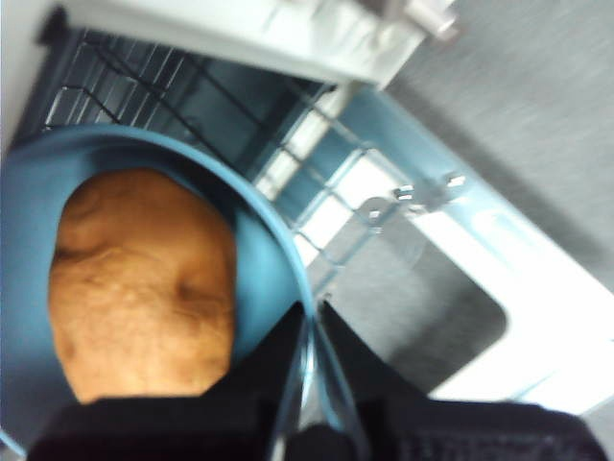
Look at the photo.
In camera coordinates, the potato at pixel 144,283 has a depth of 12 cm.
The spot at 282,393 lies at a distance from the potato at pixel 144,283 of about 6 cm.
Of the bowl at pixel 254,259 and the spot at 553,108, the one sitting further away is the spot at 553,108.
